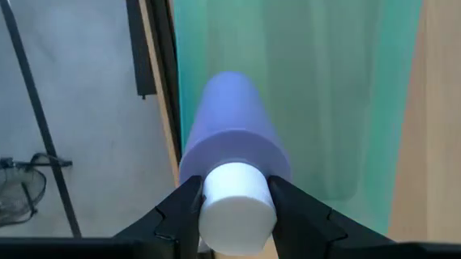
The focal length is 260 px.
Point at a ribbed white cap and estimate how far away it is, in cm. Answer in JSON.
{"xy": [237, 217], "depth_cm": 8.8}
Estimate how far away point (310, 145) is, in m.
0.285
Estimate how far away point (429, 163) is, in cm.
25.5
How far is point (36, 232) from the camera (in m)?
1.727
